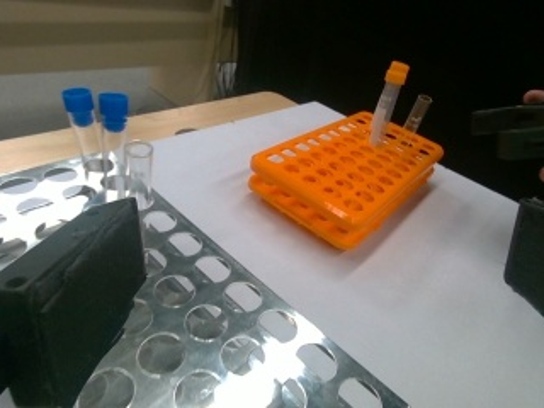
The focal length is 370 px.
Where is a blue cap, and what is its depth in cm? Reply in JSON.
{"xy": [77, 96], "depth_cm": 21.0}
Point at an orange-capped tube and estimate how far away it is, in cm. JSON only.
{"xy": [396, 72], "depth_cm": 39.9}
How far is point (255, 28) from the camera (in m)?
1.38
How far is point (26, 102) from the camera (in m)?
1.78
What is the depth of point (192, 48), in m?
1.72
